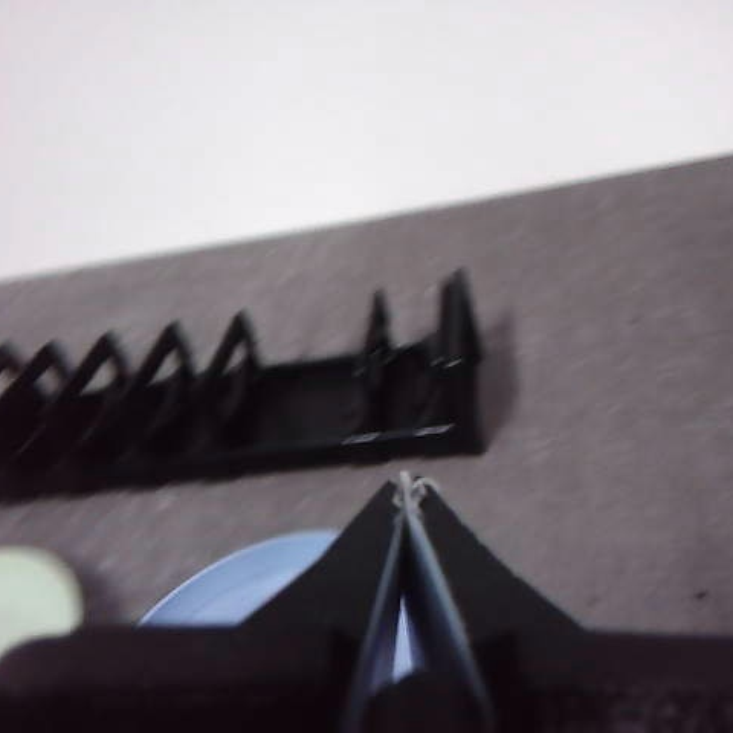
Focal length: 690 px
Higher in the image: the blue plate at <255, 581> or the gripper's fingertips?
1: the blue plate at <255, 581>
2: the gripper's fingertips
2
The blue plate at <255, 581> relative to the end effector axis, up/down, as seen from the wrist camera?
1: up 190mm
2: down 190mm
2
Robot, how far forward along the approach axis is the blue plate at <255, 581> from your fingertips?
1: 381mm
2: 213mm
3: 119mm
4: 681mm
2
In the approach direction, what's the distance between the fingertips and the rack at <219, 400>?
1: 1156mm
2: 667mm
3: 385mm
3
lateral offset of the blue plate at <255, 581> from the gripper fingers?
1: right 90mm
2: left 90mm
2
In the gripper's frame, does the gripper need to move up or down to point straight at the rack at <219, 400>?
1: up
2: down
2
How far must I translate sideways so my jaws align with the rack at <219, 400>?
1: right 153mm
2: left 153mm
2
